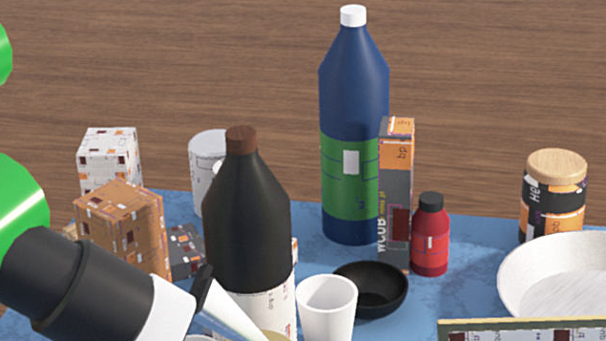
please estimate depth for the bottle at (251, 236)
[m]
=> 0.98 m
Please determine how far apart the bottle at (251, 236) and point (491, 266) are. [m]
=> 0.44 m
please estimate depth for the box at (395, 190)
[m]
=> 1.23 m
